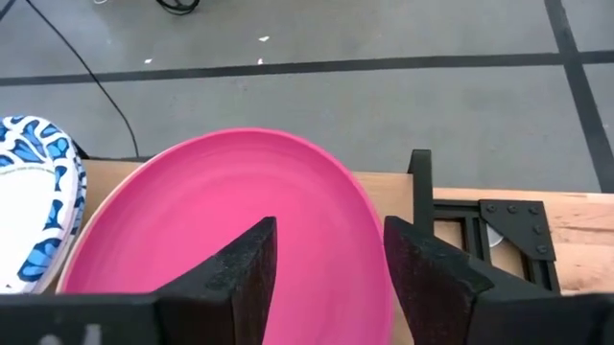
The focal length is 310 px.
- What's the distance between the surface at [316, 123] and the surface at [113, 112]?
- 1.09 m
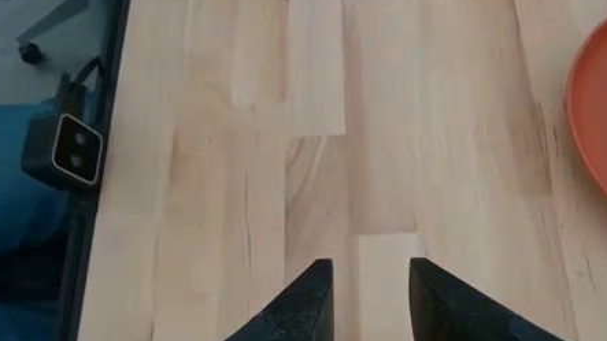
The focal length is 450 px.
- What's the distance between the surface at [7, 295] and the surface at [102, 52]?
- 0.30 m
